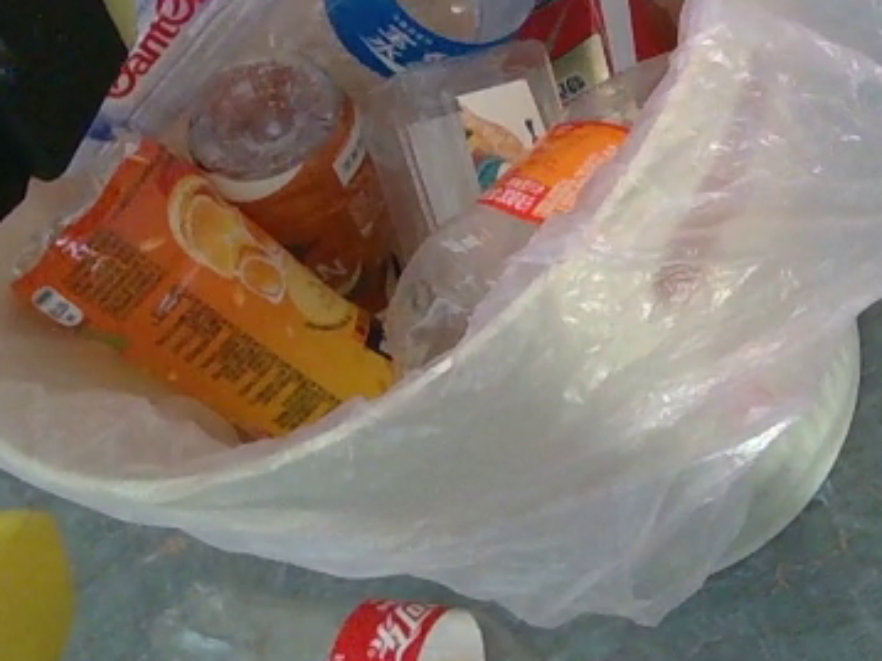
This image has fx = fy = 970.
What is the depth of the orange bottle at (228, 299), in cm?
29.8
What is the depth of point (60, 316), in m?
0.289
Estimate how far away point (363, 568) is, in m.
0.242
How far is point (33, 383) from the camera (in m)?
0.251
